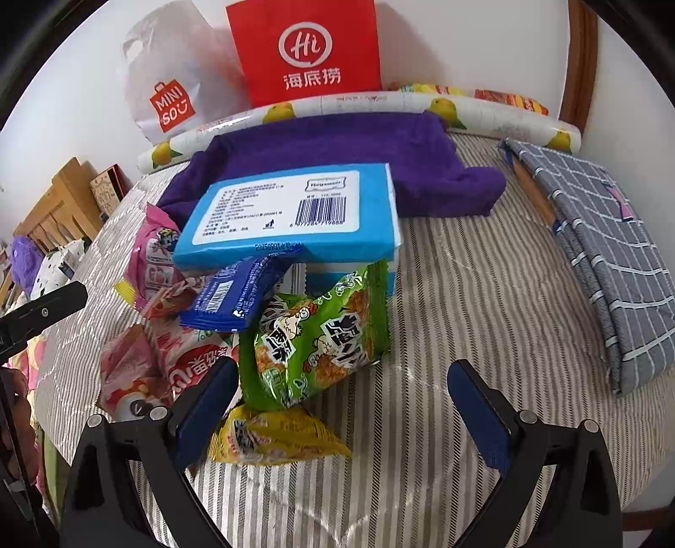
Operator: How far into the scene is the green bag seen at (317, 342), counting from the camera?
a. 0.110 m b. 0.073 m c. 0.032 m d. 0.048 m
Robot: a
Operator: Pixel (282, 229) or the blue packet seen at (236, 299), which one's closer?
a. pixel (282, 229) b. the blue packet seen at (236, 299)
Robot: b
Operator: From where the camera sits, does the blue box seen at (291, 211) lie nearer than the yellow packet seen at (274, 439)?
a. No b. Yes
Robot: a
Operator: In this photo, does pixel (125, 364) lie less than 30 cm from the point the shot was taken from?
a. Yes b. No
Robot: a
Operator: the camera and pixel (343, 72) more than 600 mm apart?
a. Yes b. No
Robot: b
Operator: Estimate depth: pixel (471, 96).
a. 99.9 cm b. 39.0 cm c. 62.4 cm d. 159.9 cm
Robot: b
